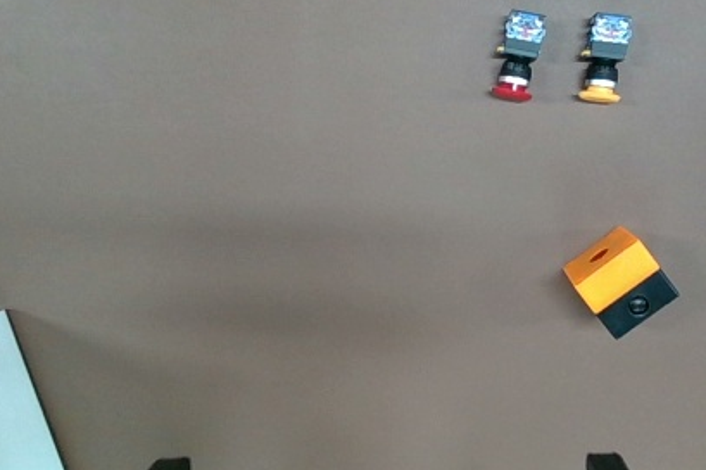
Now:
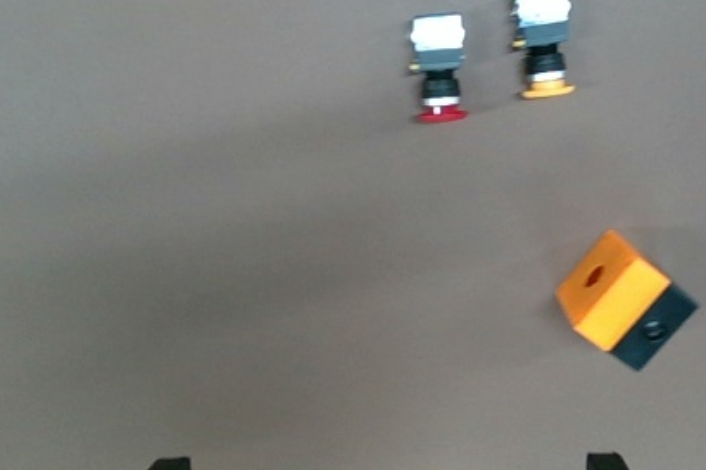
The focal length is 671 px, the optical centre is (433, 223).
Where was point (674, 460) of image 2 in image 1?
[625, 449]
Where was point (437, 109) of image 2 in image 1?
[510, 85]
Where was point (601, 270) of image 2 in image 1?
[605, 251]
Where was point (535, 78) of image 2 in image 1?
[592, 82]
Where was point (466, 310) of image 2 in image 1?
[486, 263]
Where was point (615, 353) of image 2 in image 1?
[601, 317]
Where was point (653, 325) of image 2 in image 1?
[638, 302]
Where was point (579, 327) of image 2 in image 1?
[577, 286]
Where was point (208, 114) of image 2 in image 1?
[328, 46]
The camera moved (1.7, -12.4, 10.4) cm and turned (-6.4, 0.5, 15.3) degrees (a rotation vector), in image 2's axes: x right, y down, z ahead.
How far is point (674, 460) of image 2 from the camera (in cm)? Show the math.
In image 1: (625, 449)
Lens distortion: small
Corrected for the turn = (625, 449) rotated by (6.4, -0.5, -15.3) degrees = (655, 313)
Shift in y = 313 - 460 = -147 px
Pixels from centre = 313 - 223 = 90 px
Depth = (focal length × move down - pixels from centre × move ahead) / shift = (671 × (-12.4) - 90 × 10.4) / (-147) = (-8320.4 - 936) / (-147) = -9256.4 / (-147) = 63.0 cm
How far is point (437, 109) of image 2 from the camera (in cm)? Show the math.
In image 1: (510, 85)
Lens distortion: small
Corrected for the turn = (510, 85) rotated by (6.4, -0.5, -15.3) degrees = (456, -10)
Shift in y = -10 - 109 = -119 px
Pixels from centre = -10 - 223 = -233 px
Depth = (focal length × move down - pixels from centre × move ahead) / shift = (671 × (-12.4) - (-233) × 10.4) / (-119) = (-8320.4 - (-2423.2)) / (-119) = -5897.2 / (-119) = 49.6 cm
